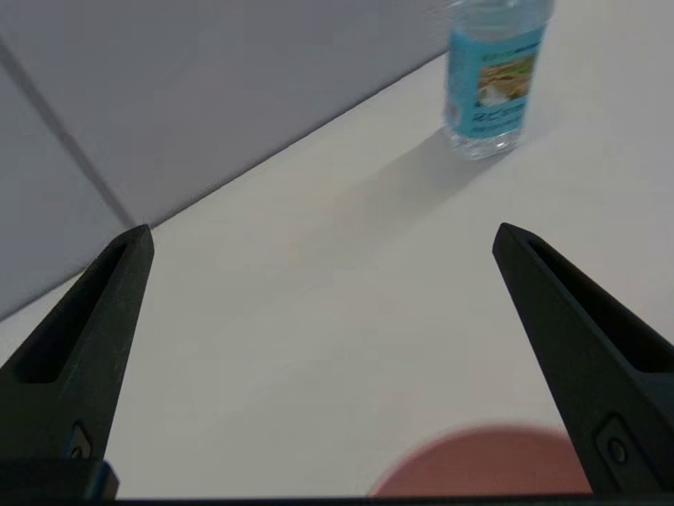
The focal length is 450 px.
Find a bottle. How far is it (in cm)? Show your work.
Pixel: (493, 91)
Opposite edges: (447, 72), (530, 81)
Size in pixels = sqrt((530 - 447)^2 + (81 - 72)^2) = 83 px
Actual size ≈ 6.0 cm
Distance from the camera = focal length * actual size / size in pixels = 450 * 6.0 / 83 = 32.5 cm
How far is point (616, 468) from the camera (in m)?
0.076
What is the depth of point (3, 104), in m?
0.289
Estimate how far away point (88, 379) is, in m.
0.079
